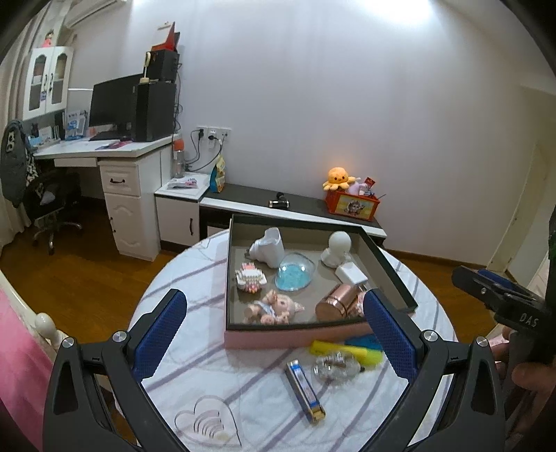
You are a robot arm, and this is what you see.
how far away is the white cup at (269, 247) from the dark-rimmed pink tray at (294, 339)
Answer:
Straight line: 0.150m.
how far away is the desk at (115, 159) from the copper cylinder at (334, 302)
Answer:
Straight line: 1.182m.
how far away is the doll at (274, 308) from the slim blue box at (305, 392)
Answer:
Straight line: 0.110m.
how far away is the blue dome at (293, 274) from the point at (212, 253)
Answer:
Straight line: 0.148m.
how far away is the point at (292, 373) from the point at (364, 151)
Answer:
Straight line: 1.454m.
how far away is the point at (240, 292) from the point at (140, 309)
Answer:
Straight line: 0.153m.
